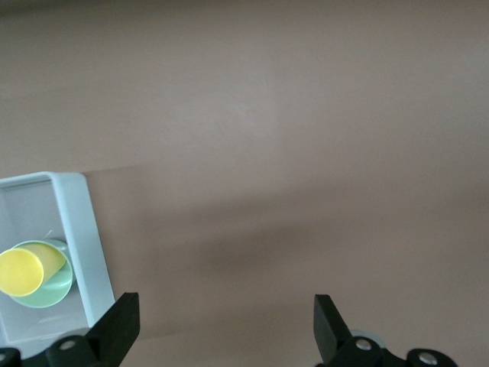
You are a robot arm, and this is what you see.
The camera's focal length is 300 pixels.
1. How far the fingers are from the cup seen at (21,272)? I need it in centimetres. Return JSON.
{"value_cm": 44.0}
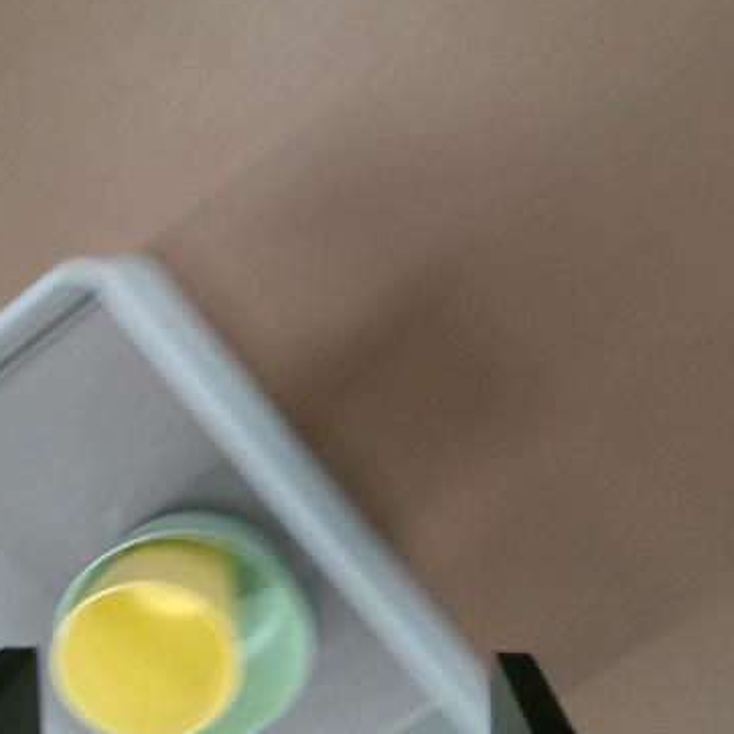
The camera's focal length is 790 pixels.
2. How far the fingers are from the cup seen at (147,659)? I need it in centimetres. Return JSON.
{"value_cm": 17.3}
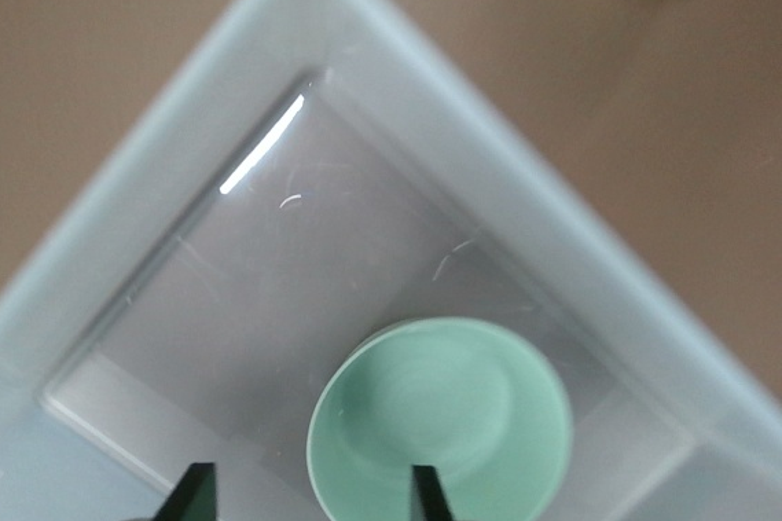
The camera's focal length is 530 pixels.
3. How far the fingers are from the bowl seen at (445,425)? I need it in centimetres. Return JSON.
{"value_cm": 13.0}
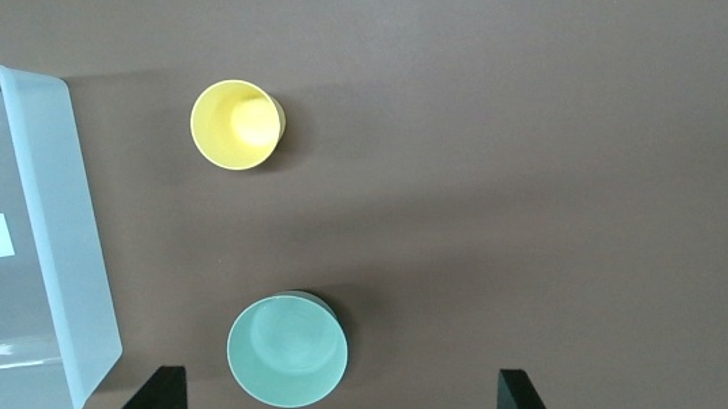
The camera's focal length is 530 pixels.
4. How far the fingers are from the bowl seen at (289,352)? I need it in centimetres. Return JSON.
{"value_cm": 41.7}
